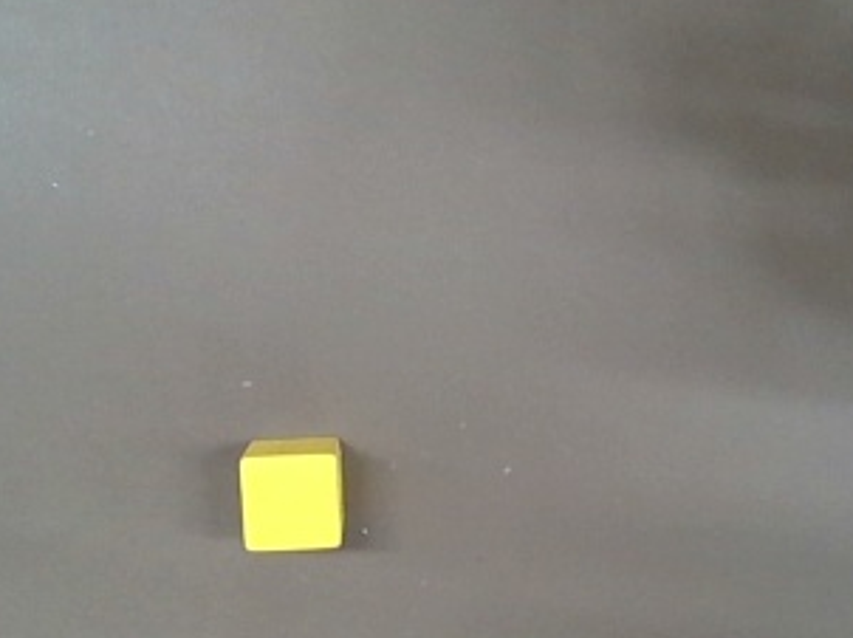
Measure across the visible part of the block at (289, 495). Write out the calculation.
True size ≈ 5.2 cm
Opposite edges: (241, 495), (343, 495)
Size in pixels = 343 - 241 = 102 px
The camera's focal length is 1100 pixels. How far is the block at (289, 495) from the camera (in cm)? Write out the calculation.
Depth = focal length · true size / size in pixels = 1100 · 5.2 / 102 = 56.1 cm
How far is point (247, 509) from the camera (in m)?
0.558
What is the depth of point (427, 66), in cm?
59.0
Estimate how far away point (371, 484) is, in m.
0.609
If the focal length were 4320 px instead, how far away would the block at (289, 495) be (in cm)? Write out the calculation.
Depth = focal length · true size / size in pixels = 4320 · 5.2 / 102 = 220.2 cm
